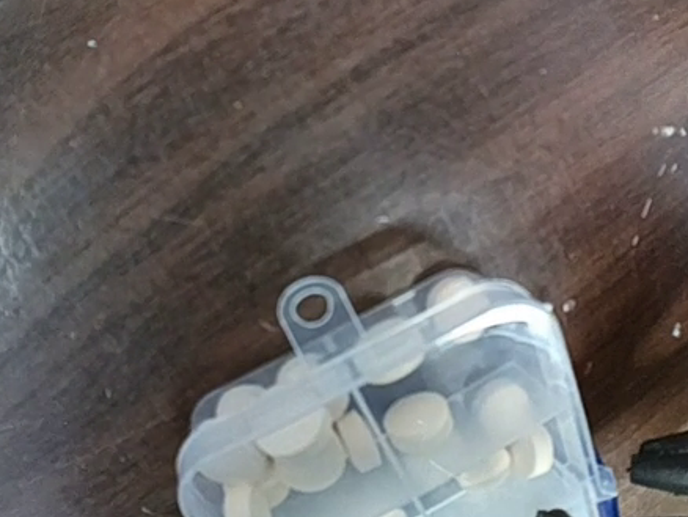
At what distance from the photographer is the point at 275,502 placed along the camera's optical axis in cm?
8.1

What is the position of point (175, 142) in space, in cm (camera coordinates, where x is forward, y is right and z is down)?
(7.9, -2.6, -1.8)

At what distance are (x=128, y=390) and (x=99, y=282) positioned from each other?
0.066ft

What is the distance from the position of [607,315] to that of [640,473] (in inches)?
1.52

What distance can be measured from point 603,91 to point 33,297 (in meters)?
0.112

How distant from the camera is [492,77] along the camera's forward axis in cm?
8.7

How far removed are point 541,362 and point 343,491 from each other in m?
0.043

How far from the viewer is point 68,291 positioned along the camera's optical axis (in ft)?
0.262

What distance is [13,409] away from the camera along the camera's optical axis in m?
0.082

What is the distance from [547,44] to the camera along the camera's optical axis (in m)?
0.088

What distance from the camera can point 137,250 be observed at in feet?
0.266

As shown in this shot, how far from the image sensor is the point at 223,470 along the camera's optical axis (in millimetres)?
76

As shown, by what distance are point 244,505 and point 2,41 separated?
0.273ft

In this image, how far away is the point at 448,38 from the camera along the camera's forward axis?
0.275 feet

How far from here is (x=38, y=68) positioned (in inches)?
2.78

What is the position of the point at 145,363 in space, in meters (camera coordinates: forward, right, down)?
(0.086, -0.034, 0.018)

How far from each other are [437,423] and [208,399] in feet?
0.131

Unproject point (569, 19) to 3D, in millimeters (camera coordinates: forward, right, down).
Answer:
(88, 42, -46)
